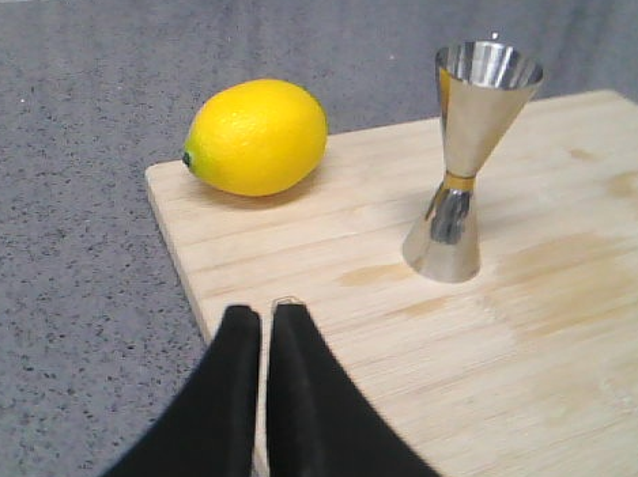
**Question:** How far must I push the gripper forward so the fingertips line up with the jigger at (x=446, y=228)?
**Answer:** 0.21 m

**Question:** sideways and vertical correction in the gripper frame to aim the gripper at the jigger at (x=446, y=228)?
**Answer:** right 0.09 m / down 0.08 m

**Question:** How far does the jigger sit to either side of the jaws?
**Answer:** right 0.09 m

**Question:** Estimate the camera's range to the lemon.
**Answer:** 0.36 m

